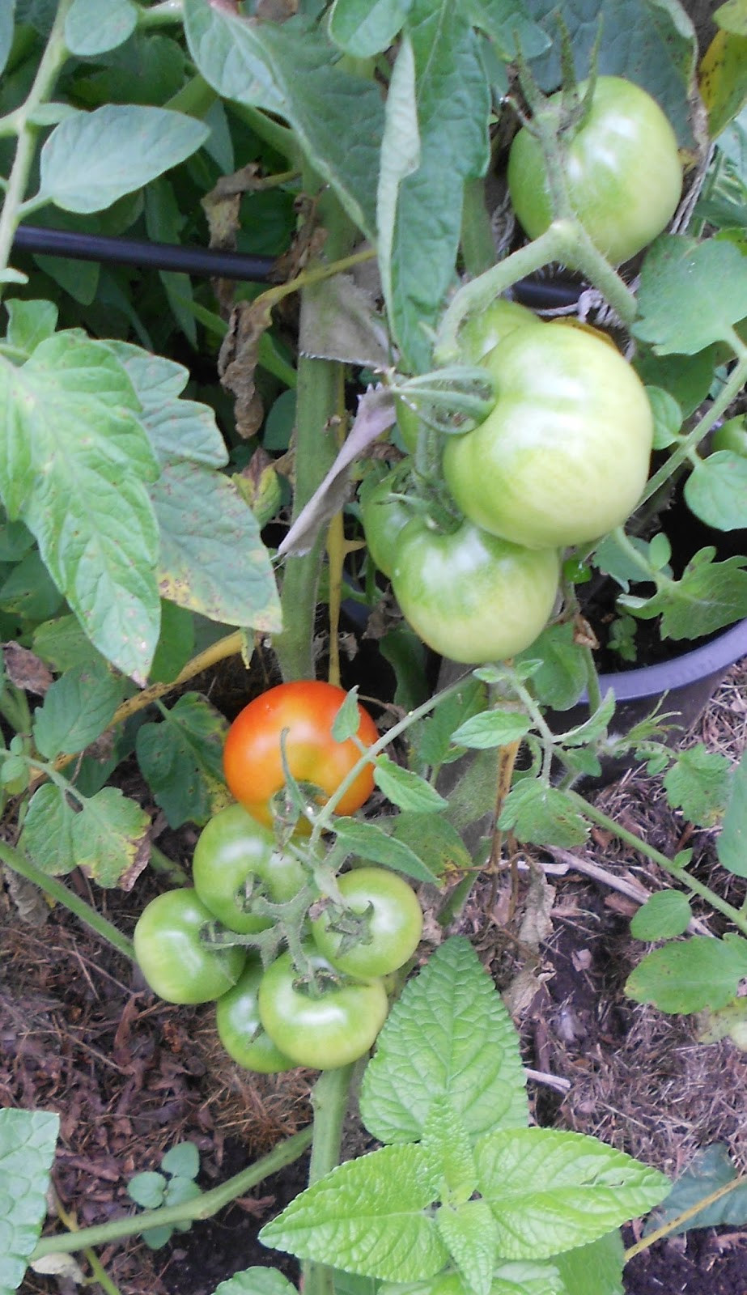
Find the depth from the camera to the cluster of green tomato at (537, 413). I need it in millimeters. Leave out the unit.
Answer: 438
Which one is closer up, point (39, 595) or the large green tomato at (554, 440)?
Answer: large green tomato at (554, 440)
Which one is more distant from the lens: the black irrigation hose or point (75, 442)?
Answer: black irrigation hose
